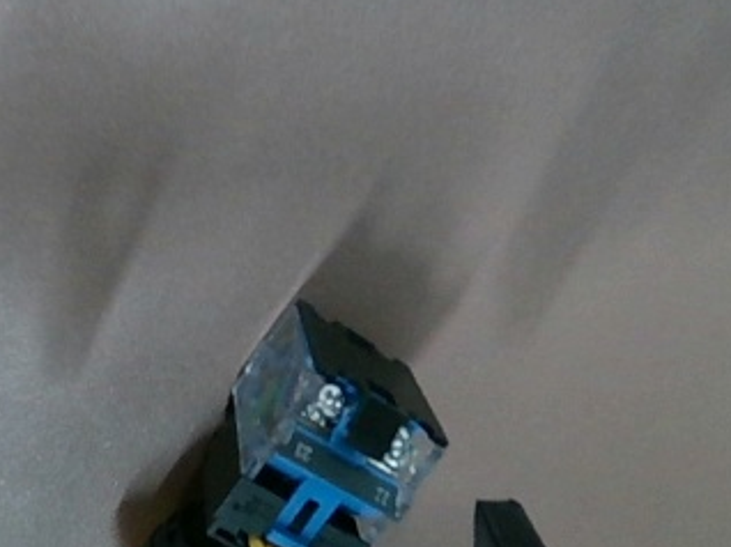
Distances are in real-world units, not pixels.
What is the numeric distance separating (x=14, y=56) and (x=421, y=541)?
140 mm

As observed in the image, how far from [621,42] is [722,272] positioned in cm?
5.7

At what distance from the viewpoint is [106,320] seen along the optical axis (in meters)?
0.18

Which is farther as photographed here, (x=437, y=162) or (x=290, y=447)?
(x=437, y=162)

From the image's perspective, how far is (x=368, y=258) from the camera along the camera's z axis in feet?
0.61

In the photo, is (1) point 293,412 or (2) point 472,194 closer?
(1) point 293,412

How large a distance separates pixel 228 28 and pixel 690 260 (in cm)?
11.0

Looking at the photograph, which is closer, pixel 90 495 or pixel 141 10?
pixel 141 10

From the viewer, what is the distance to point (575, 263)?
0.639 feet

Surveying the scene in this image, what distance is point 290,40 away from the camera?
6.65 inches

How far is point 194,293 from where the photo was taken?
0.18 meters

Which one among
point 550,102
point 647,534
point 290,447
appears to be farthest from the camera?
point 647,534

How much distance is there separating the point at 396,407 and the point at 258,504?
3.0 centimetres

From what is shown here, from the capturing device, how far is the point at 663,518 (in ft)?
0.73

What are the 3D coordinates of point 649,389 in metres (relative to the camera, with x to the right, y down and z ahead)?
(0.063, 0.025, 0.209)

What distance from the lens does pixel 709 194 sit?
19.4cm

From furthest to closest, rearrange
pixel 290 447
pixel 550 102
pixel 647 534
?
pixel 647 534 → pixel 550 102 → pixel 290 447

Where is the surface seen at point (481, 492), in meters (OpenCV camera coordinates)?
(0.026, 0.050, 0.211)

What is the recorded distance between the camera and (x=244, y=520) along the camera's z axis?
0.541 ft

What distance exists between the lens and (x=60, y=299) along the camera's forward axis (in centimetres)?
17.9

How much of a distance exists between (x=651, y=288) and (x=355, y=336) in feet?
0.21

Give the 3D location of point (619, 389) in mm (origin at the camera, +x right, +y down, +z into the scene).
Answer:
(56, 25, 207)

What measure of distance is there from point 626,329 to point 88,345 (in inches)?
4.57
